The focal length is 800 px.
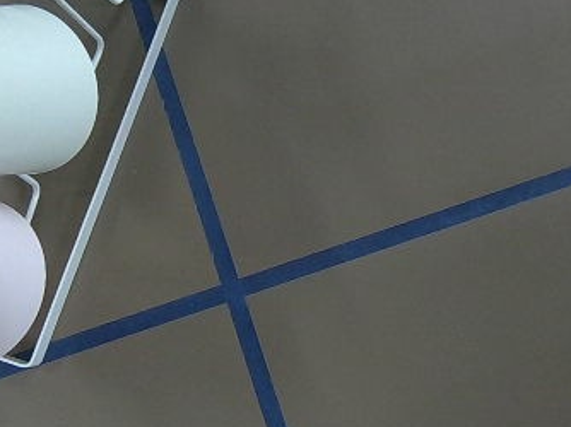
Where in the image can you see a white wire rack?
(130, 110)

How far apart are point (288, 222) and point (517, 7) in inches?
6.82

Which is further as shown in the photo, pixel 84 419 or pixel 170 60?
pixel 170 60

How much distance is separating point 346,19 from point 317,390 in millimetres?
203

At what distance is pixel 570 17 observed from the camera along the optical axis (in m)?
0.436

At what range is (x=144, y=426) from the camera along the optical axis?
41.6 cm

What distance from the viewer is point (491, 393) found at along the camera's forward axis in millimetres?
408

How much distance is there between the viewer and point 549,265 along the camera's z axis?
416mm

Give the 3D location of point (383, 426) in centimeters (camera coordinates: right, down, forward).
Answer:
(5.1, 11.0, 40.9)

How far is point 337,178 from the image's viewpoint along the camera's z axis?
43.0 centimetres

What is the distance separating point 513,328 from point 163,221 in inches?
7.65

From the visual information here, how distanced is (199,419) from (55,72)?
193 mm

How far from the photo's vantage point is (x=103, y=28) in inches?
17.71

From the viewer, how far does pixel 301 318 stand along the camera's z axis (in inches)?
16.54

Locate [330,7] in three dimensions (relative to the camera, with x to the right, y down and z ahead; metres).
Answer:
(0.025, -0.115, 0.445)

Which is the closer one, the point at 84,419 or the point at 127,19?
the point at 84,419

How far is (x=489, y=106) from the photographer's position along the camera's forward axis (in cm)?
43.1
